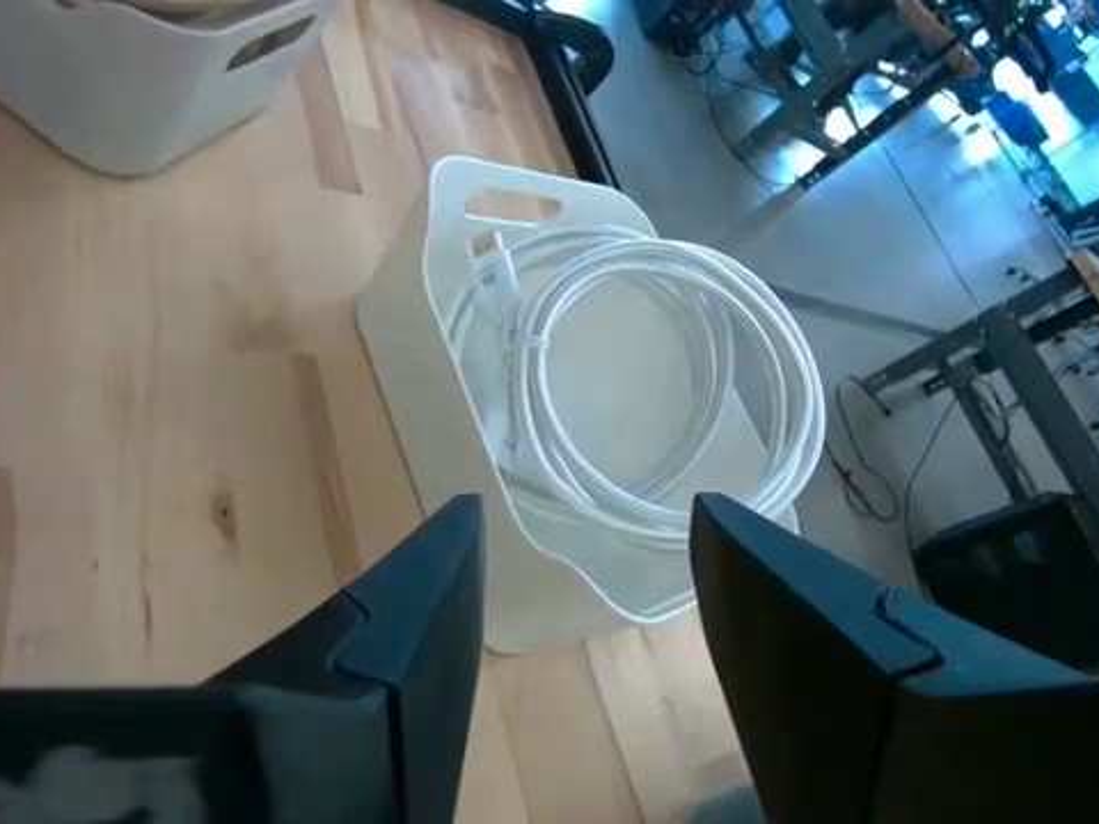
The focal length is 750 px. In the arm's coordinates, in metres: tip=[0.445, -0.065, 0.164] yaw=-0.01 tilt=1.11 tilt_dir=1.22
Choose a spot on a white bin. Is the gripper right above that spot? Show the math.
White bin: pixel (580, 584)
Where the gripper would land: (244, 757)
Offset right in the image ≈ 0.074 m
Offset up in the image ≈ 0.049 m
Image right, in the arm's axes = (cos(yaw), sin(yaw)) = (cos(-0.01), sin(-0.01)) = (1.000, -0.010)
Image up, in the arm's axes = (-sin(yaw), cos(yaw)) = (0.010, 1.000)
Move = offset right × image right + offset up × image up = 0.074 × (1.000, -0.010) + 0.049 × (0.010, 1.000) = (0.074, 0.048) m
New position = tip + move = (0.445, -0.065) + (0.074, 0.048) = (0.519, -0.017) m
Length of the move = √(0.074² + 0.048²) = 0.088 m
Lined up (within 0.02 m)? 0.088 ≥ 0.02, so no
